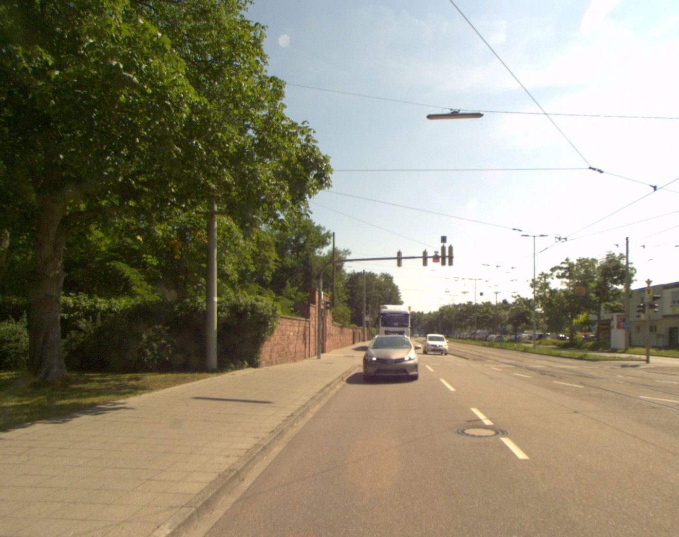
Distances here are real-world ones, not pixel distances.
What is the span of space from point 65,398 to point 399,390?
790cm

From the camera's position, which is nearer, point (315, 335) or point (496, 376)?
point (496, 376)

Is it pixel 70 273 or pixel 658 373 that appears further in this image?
pixel 70 273

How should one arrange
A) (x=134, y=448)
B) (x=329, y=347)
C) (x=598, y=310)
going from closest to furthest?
(x=134, y=448)
(x=329, y=347)
(x=598, y=310)

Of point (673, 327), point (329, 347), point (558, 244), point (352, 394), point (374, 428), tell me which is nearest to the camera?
point (374, 428)

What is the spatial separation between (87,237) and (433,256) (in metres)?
19.7

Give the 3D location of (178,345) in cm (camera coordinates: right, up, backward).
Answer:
(-513, -255, -1486)

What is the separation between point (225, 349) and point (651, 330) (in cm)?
5363

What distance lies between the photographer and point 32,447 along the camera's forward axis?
5.95 metres

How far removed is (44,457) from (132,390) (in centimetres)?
634

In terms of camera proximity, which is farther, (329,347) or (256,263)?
(329,347)

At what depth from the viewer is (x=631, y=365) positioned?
20.8m

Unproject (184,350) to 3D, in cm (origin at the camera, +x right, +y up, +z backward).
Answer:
(-494, -271, -1494)

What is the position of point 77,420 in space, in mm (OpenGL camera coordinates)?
(-4283, -2534, -7592)

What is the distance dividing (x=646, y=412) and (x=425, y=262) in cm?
1532

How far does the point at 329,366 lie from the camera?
62.9 feet

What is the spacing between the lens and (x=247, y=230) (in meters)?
9.52

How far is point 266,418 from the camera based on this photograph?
794 cm

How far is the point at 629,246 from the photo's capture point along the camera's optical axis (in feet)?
130

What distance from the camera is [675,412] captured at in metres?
8.51

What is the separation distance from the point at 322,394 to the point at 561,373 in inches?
459

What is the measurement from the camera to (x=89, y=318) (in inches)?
609

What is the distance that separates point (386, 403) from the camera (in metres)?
9.95
